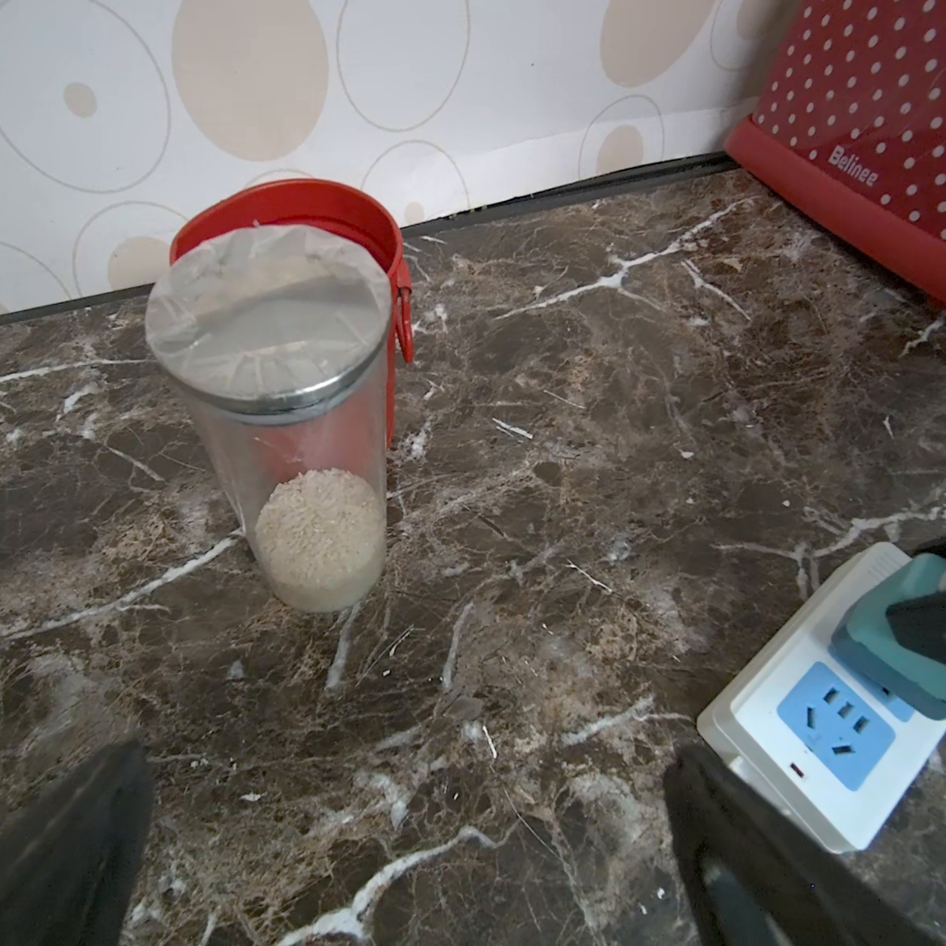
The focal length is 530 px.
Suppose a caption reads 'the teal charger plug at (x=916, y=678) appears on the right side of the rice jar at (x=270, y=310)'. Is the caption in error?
no
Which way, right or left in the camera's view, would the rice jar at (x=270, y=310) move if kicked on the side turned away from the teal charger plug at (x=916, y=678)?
right
